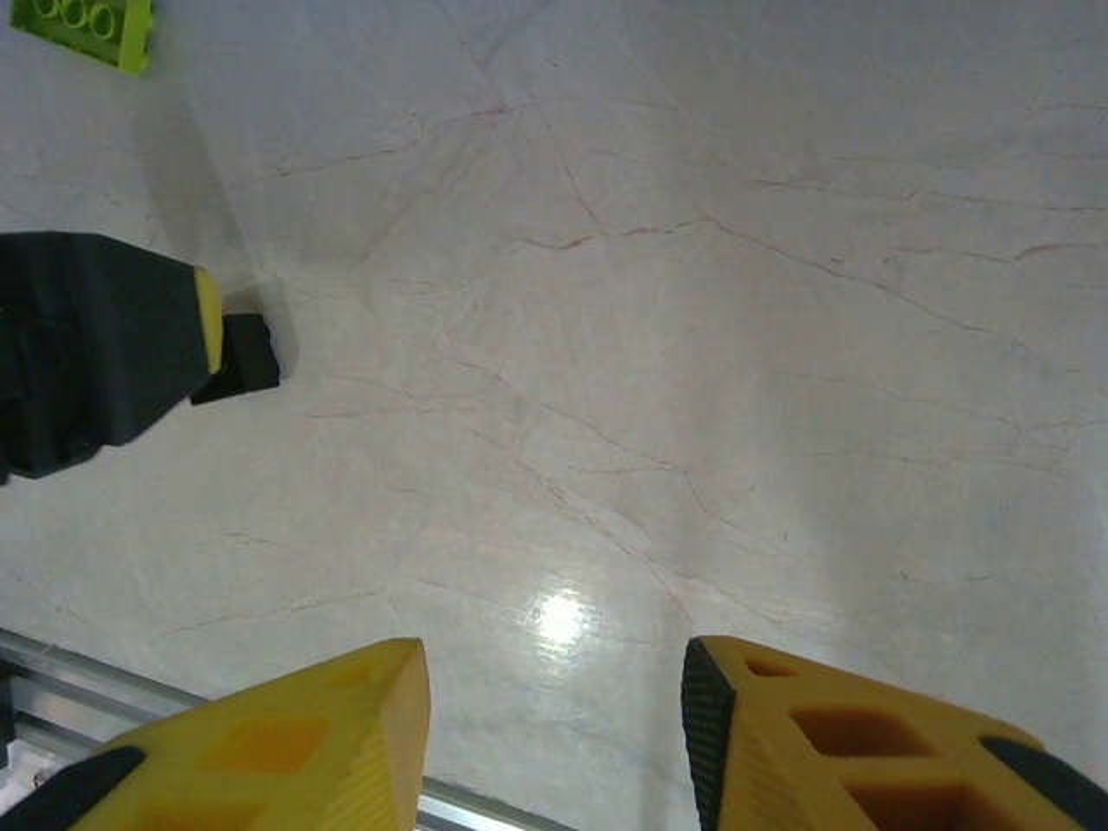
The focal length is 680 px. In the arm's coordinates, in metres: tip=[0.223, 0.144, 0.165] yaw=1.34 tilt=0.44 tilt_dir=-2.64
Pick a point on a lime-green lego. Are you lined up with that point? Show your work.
Lime-green lego: at (106, 30)
Going straight down, the gripper lands at: (688, 458)
Gap right in the image ≈ -0.236 m
Gap up in the image ≈ 0.170 m
Image right, in the arm's axes = (cos(yaw), sin(yaw)) = (cos(1.34), sin(1.34)) = (0.229, 0.973)
Image up, in the arm's axes = (-sin(yaw), cos(yaw)) = (-0.973, 0.229)
Move = gap right × image right + gap up × image up = -0.236 × (0.229, 0.973) + 0.170 × (-0.973, 0.229) = (-0.219, -0.191) m
New position = tip + move = (0.223, 0.144) + (-0.219, -0.191) = (0.004, -0.047) m
Distance to move = √((-0.219)² + (-0.191)²) = 0.291 m
Lined up (within 0.02 m)? 0.291 ≥ 0.02, so no
